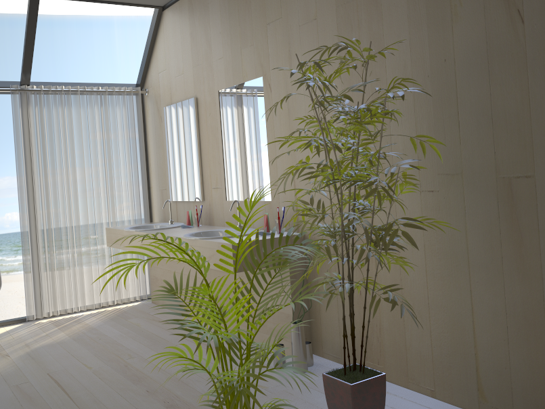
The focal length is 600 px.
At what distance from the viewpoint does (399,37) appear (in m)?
3.01

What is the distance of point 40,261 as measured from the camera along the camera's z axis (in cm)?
539

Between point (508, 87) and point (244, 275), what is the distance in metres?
2.36

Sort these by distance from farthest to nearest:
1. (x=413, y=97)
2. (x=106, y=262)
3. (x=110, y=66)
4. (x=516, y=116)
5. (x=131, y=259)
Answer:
(x=110, y=66) > (x=106, y=262) > (x=413, y=97) > (x=516, y=116) > (x=131, y=259)

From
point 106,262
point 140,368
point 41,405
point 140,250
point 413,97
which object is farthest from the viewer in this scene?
point 106,262

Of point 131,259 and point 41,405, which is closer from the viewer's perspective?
point 131,259

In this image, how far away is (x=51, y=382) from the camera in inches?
146

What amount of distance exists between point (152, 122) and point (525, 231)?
4079mm

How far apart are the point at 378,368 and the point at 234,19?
2.61m

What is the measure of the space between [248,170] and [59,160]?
2.07m

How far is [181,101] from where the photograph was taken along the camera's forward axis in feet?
17.0

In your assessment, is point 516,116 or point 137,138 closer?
point 516,116

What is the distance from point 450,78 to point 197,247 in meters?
1.99

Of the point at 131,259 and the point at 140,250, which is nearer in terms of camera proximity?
the point at 131,259

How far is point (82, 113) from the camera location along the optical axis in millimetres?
5550

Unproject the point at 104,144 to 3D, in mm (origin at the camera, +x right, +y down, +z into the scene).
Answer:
(-1599, -571, 5677)

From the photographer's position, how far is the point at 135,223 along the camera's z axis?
5.80m

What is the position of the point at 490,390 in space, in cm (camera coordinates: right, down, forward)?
(98, 84, 276)

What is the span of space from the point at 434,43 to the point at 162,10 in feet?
10.8

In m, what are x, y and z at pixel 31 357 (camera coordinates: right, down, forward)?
(-1.70, 1.07, 4.28)

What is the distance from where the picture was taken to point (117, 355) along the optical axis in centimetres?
417

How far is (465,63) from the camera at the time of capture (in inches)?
106

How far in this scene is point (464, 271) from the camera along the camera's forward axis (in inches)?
111
